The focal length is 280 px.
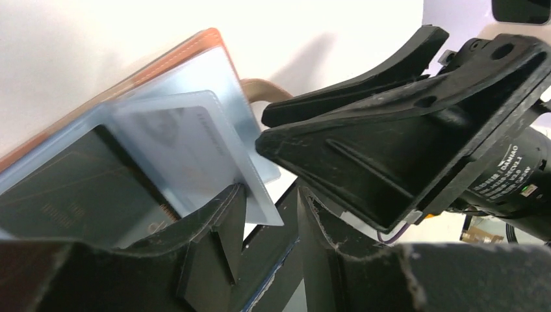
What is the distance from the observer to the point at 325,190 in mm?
144

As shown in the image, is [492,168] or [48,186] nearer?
[48,186]

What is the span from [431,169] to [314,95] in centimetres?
8.1

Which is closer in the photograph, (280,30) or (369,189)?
(369,189)

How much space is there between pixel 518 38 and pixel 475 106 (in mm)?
29

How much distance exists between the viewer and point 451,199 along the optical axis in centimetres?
14.3

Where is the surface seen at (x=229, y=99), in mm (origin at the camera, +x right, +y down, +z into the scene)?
(-26, -32, 148)

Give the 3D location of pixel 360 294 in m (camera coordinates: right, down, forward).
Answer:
(0.013, 0.021, 0.043)

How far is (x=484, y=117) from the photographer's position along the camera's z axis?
117mm

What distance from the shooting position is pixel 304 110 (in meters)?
0.182

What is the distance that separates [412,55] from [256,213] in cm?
13.2

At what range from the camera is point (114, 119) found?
13.3 centimetres

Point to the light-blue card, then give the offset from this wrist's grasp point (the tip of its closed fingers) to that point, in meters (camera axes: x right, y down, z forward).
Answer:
(195, 146), offset (-0.035, -0.022, -0.017)

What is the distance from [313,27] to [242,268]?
229mm

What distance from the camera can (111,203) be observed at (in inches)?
5.50

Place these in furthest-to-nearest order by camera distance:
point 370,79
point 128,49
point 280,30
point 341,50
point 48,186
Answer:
point 341,50, point 280,30, point 370,79, point 128,49, point 48,186

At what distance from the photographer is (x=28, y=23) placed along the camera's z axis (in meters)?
0.108

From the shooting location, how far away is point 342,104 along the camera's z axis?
0.588 ft
